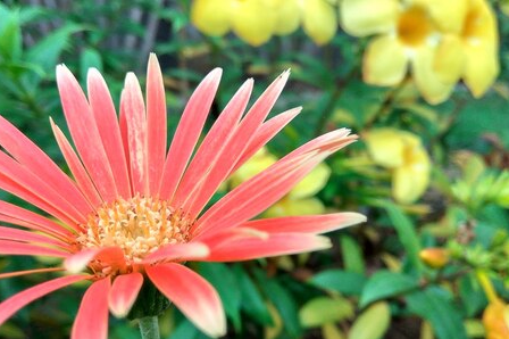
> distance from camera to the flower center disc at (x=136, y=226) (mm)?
194 mm
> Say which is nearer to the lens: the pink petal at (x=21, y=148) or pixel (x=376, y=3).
the pink petal at (x=21, y=148)
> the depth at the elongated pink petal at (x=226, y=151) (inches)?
7.0 in
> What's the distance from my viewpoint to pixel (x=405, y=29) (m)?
0.285 m
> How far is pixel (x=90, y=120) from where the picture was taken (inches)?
7.1 in
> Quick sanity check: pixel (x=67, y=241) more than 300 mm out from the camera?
nope
